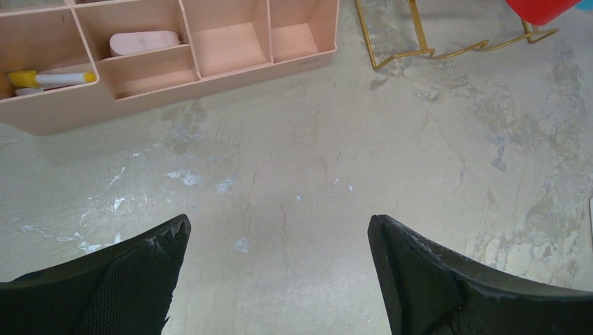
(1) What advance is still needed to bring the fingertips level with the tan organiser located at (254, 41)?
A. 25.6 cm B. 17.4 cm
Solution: A
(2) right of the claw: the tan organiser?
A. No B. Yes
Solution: A
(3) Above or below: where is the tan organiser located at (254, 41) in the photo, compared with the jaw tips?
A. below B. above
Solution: B
